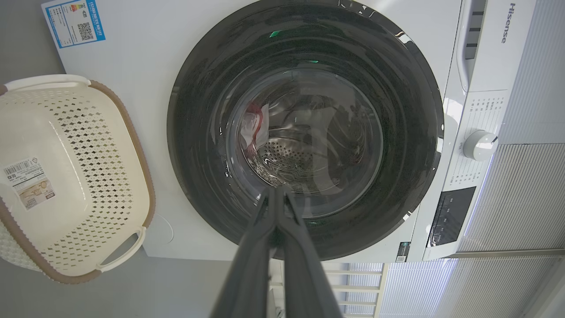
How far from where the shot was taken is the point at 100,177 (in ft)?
1.373

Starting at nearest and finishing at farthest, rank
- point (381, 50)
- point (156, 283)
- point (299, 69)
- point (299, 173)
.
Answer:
point (381, 50) < point (299, 69) < point (299, 173) < point (156, 283)

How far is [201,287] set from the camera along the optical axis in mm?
872

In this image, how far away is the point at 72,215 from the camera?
0.392 m

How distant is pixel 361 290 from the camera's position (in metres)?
1.286

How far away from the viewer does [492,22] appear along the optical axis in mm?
274

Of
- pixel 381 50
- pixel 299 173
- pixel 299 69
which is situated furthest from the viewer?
pixel 299 173

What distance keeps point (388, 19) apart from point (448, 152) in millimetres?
243

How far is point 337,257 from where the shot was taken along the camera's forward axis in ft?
1.415

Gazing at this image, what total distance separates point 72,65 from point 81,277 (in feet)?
1.161

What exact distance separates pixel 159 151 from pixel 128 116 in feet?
0.267

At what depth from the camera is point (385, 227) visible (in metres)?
0.388

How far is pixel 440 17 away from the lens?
27.4cm

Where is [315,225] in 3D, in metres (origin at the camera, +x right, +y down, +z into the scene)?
(0.067, 0.140, 0.422)

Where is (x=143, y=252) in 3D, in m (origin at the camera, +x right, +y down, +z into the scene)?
(-0.371, 0.265, 0.563)

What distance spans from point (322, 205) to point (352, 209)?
0.056 meters

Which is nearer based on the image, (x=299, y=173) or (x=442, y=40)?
(x=442, y=40)

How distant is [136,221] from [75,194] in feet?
0.428

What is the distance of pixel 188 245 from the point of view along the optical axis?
1.686ft

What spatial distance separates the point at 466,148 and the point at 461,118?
2.22 inches

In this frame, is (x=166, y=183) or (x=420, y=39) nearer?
(x=420, y=39)

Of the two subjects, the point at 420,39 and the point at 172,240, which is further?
the point at 172,240

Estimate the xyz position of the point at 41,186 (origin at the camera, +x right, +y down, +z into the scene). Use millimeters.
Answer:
(-412, 55, 346)
